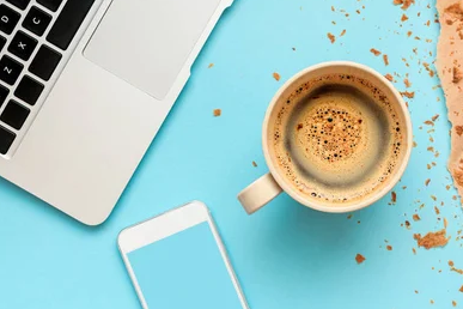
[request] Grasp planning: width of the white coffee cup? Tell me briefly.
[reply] The real-world width of the white coffee cup is close to 9.3cm.
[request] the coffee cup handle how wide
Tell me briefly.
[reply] The width of the coffee cup handle is 1.5cm.
